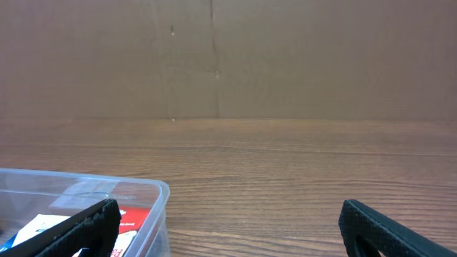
Operator: With respect to the gripper, is the container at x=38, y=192 located on the left or on the right? Reply in plain English.
Robot: To bring the tool in line with the container, nudge it left.
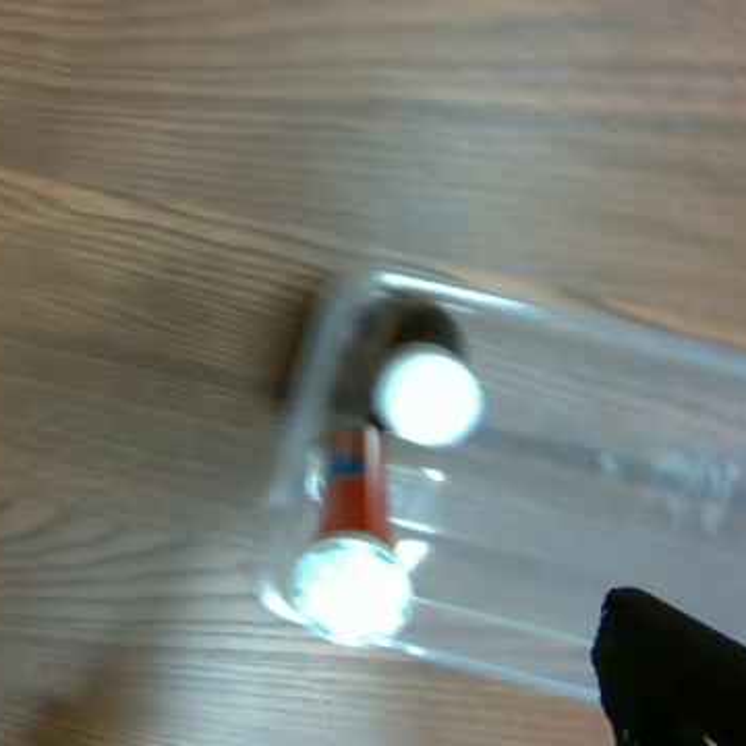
Operator: With respect to the gripper, is the container at x=676, y=467 located on the left or on the right? Reply in plain English.
Robot: To bring the tool in line with the container at x=676, y=467, nudge it right.
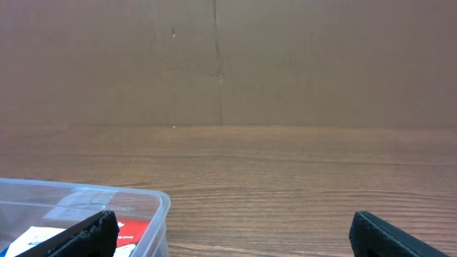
Operator: With respect to the gripper, is the container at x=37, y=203 located on the left or on the right? Reply in plain English.
Robot: To bring the tool in line with the container, nudge it left.
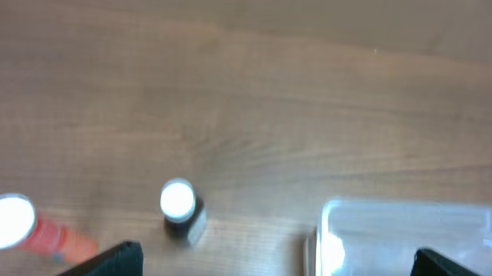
Operator: With respect to the gripper, is the container at x=368, y=236 located on the left or on the right? Reply in plain English.
Robot: To bring the tool in line with the container at x=368, y=236, nudge it right.
